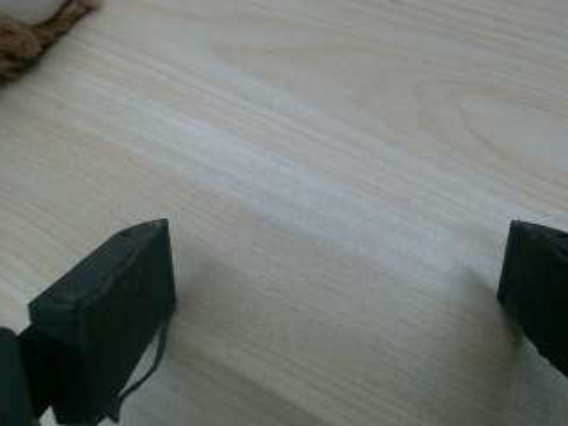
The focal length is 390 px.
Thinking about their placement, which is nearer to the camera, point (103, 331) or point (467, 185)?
point (103, 331)

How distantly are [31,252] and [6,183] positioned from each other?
0.091ft

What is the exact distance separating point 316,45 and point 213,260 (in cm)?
9.3

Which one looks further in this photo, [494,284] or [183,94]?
[183,94]

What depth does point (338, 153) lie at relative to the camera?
12.3 centimetres

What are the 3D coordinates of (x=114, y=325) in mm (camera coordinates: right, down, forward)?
(-28, 19, 66)

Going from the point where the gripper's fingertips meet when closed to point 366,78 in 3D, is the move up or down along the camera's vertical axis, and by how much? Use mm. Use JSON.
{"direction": "up", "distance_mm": 57}

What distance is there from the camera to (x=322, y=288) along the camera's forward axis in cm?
10.3

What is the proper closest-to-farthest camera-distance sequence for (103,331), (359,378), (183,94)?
(103,331) → (359,378) → (183,94)

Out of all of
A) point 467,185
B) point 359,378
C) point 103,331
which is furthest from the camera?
point 467,185

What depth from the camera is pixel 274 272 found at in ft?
0.345

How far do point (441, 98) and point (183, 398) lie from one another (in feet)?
0.401

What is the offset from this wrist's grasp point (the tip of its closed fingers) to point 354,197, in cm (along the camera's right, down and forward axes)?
(0.7, -1.3, 0.3)

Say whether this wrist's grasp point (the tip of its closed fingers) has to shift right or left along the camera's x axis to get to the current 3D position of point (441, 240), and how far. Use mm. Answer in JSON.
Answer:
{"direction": "right", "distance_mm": 31}

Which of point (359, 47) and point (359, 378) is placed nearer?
point (359, 378)

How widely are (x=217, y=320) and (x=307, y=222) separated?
37 mm

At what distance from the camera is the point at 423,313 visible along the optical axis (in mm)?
98

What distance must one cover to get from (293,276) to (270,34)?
0.099 meters

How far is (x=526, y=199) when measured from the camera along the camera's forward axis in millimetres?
113

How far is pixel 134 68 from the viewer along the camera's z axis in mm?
145

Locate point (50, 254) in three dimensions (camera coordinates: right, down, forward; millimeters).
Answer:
(-65, 12, 110)

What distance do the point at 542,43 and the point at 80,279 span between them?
0.173 meters

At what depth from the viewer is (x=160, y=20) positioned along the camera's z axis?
158mm

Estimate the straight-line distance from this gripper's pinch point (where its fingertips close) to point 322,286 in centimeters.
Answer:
1.5

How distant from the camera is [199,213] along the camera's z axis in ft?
0.377

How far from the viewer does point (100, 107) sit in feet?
0.447

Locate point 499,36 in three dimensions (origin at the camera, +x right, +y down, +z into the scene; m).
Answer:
(0.085, -0.069, 0.147)
